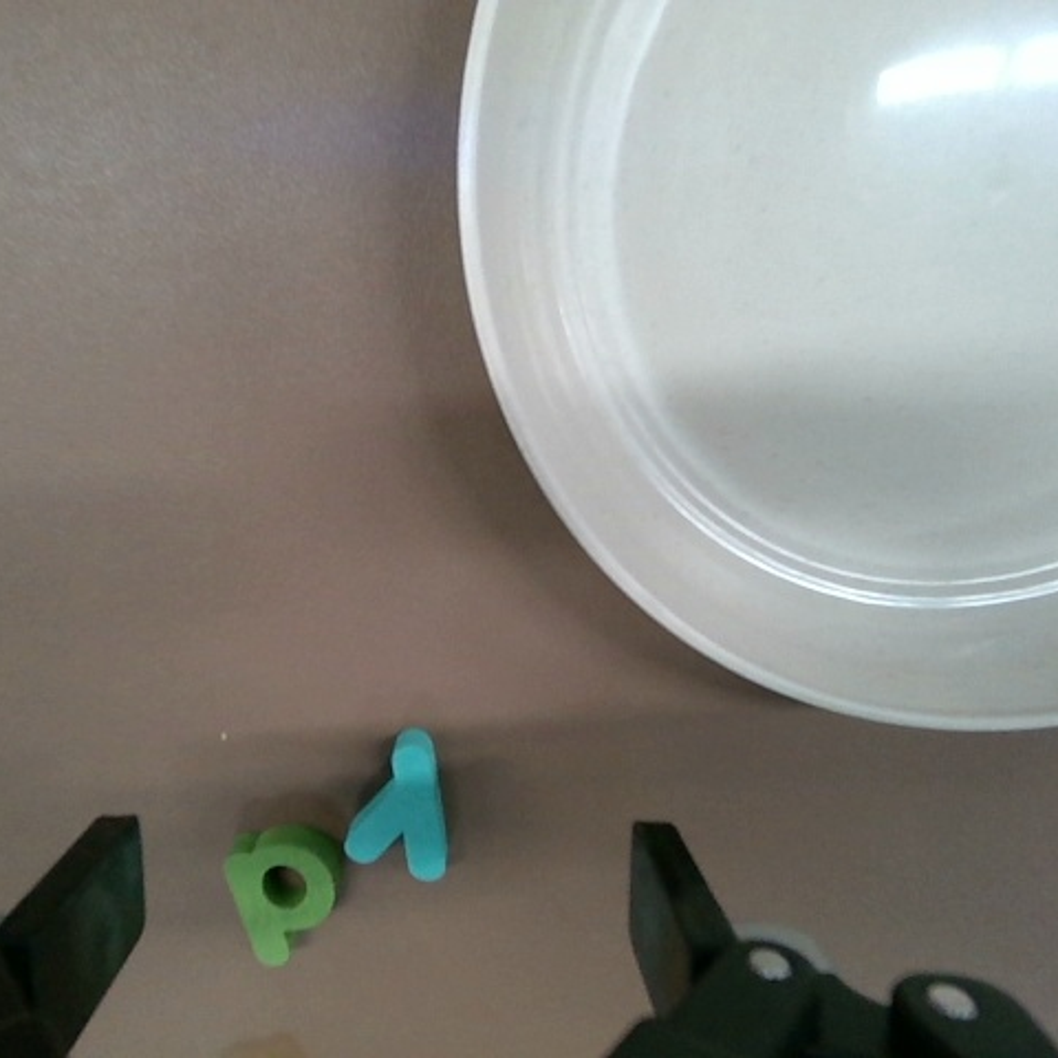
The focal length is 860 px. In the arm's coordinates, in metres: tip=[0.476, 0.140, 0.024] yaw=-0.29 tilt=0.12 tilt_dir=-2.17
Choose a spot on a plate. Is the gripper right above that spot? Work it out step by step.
Plate: pixel (810, 258)
Where the gripper would land: (404, 774)
Error right in the picture: about 0.079 m
Error up in the picture: about 0.108 m
Picture right, in the arm's axes = (cos(yaw), sin(yaw)) = (cos(-0.29), sin(-0.29)) = (0.958, -0.286)
Picture up, in the arm's axes = (-sin(yaw), cos(yaw)) = (0.286, 0.958)
Move = error right * picture right + error up * picture up = 0.079 * (0.958, -0.286) + 0.108 * (0.286, 0.958) = (0.107, 0.081) m
Goal = tip + move = (0.476, 0.140) + (0.107, 0.081) = (0.583, 0.221) m
Distance to move = sqrt(0.107^2 + 0.081^2) = 0.134 m
Lined up (within 0.02 m)? 0.134 >= 0.02, so no
